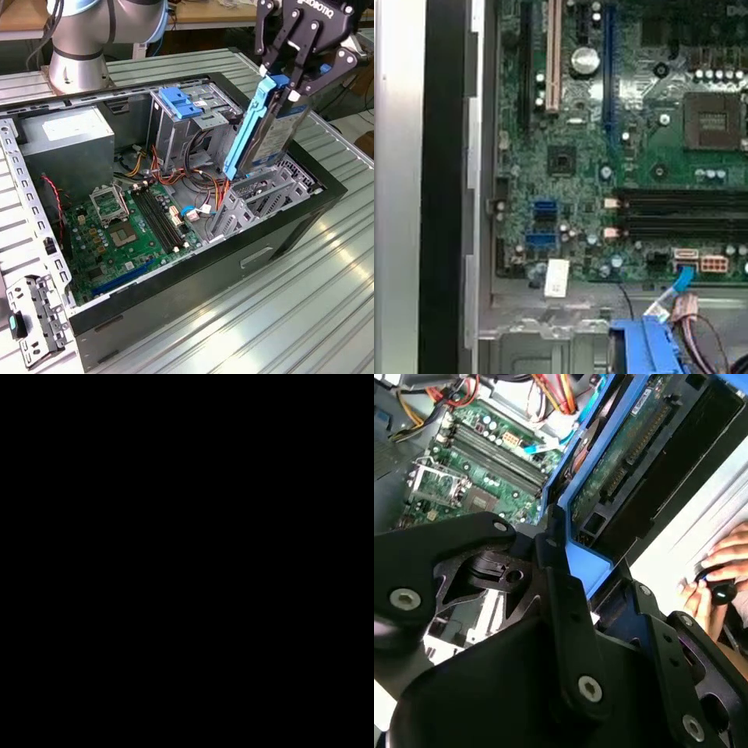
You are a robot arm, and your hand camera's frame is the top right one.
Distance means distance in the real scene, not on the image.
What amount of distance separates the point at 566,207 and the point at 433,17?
0.600 ft

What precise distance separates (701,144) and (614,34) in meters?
0.103

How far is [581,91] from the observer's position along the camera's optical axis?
44.5cm

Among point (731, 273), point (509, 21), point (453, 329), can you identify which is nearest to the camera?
point (453, 329)

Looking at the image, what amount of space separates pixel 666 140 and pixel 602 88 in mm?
61

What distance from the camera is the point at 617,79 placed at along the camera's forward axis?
1.454ft

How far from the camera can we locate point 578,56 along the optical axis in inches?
17.37

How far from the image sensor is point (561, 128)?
1.455 feet

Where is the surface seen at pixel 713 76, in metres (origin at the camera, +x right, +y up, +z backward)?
(0.113, 0.081, -0.435)

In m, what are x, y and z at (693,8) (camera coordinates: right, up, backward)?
(0.098, 0.132, -0.444)

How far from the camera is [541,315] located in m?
0.351

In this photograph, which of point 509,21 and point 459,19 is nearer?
point 459,19

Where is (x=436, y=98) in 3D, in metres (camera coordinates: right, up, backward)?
(-0.058, 0.041, -0.292)

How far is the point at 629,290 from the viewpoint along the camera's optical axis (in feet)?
1.425

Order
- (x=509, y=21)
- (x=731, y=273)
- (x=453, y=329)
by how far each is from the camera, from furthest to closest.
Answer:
(x=509, y=21)
(x=731, y=273)
(x=453, y=329)

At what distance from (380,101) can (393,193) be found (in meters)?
0.072

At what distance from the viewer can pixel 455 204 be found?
0.942 feet

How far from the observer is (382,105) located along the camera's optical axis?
477 mm

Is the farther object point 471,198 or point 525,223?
point 525,223

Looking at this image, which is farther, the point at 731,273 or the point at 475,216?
the point at 731,273

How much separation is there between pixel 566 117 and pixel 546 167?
0.040 metres

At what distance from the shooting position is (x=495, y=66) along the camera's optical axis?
450mm

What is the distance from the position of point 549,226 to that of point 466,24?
0.591 feet
